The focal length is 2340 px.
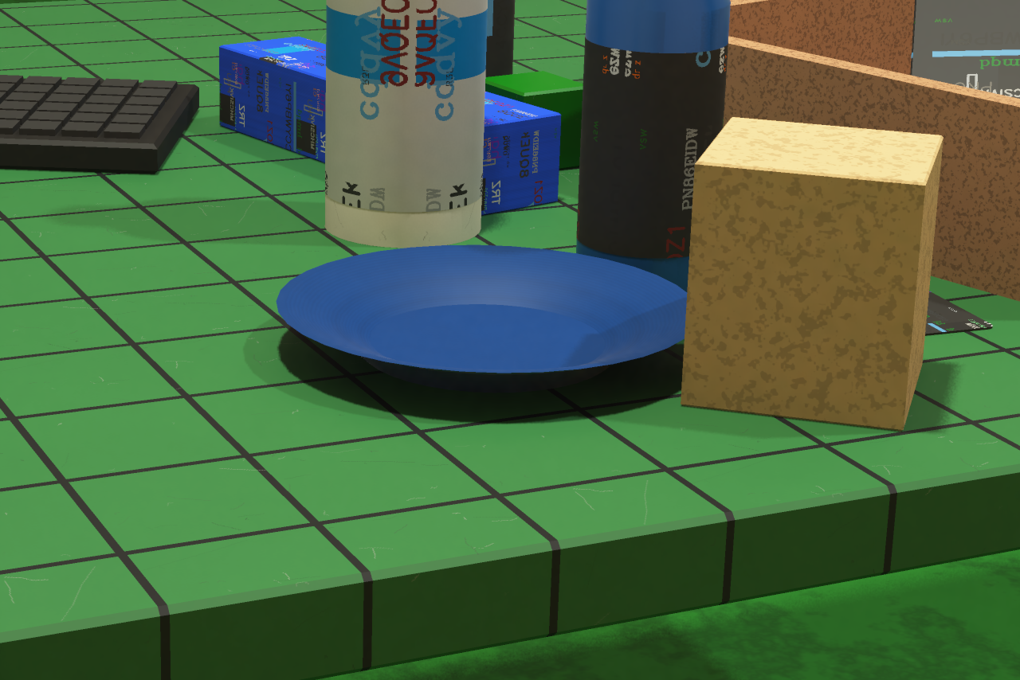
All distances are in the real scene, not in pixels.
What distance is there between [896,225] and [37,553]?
0.286 m

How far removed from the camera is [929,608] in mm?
2197

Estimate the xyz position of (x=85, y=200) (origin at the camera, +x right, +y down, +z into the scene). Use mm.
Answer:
(-181, -60, 999)

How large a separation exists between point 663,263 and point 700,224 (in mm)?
134

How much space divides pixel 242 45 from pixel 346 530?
0.504 m

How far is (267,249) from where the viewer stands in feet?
3.073

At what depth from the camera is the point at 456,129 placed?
36.93 inches

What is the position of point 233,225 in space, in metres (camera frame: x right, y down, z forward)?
(-0.115, -0.047, 0.969)

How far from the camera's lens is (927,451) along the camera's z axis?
74.3 centimetres

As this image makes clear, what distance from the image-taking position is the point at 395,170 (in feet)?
3.067

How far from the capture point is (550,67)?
1297 millimetres

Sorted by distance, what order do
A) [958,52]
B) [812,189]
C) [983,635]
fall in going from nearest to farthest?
[812,189], [958,52], [983,635]

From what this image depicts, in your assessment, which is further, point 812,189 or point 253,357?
point 253,357

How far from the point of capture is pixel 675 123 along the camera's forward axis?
873 mm

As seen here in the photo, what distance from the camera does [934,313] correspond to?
0.882 metres

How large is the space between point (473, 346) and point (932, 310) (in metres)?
0.186

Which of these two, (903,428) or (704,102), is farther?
(704,102)

